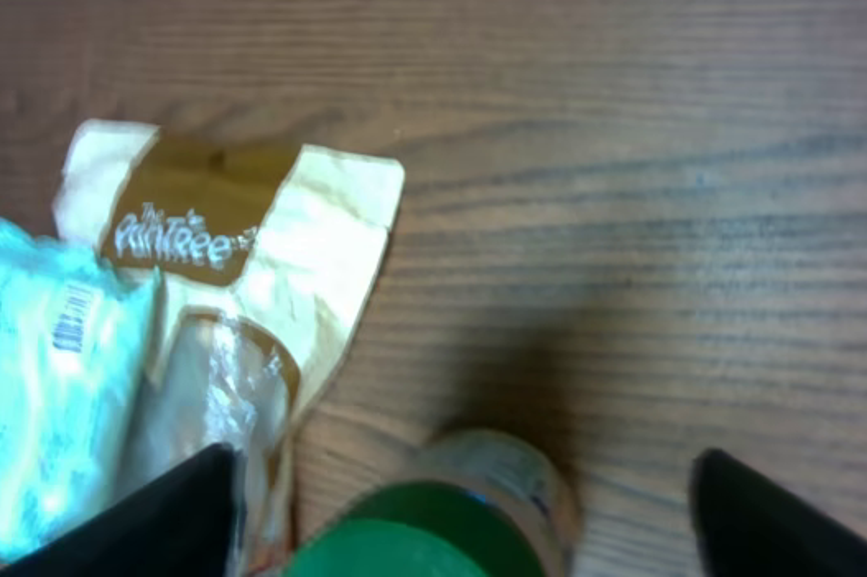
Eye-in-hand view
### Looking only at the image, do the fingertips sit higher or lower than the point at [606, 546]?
higher

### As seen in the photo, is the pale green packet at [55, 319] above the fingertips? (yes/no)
yes

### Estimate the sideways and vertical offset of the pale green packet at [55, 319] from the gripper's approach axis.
left 15.3 centimetres / down 2.1 centimetres

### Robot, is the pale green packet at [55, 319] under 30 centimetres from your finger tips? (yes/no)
yes

